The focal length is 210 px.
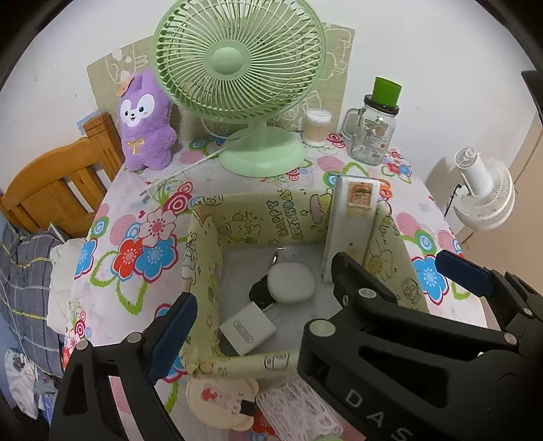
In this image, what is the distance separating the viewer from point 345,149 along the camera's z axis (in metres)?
0.422

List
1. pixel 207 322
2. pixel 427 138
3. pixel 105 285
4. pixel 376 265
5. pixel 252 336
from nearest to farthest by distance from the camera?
pixel 207 322 → pixel 252 336 → pixel 376 265 → pixel 105 285 → pixel 427 138

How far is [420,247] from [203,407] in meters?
0.375

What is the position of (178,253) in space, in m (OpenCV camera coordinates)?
(-0.132, 0.023, 0.268)

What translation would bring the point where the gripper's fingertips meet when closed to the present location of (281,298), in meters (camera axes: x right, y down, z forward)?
(0.008, 0.030, 0.083)

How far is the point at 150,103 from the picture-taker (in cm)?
28.2

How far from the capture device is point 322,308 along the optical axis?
224 millimetres

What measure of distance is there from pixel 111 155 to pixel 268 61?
45.3 centimetres

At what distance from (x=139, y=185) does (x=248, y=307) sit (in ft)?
1.115

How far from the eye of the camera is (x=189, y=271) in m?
0.152

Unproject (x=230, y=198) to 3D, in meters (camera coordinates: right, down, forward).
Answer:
(-0.042, -0.037, 0.194)

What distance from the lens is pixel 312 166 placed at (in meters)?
0.377

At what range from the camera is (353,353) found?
0.048 m

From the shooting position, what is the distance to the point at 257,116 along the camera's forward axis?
257 millimetres

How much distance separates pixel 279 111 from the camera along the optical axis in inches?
9.76

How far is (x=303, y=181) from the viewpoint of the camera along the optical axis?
1.152 feet

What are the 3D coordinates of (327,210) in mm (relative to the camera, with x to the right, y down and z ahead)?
(57, -29, 218)

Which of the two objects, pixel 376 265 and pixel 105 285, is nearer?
pixel 376 265

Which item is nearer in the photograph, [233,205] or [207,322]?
[207,322]

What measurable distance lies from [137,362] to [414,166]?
2.654 ft

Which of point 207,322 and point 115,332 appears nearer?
point 207,322

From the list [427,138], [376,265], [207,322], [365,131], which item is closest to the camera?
[207,322]

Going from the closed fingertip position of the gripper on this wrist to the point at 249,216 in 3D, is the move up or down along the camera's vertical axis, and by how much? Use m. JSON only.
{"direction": "up", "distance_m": 0.056}

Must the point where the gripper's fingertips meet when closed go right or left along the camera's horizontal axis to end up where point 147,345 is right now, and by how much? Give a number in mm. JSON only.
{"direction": "left", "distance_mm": 50}

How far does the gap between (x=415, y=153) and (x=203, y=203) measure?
2.236 feet

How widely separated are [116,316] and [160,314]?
0.075 m

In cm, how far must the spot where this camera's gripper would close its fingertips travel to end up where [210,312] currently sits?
7.7
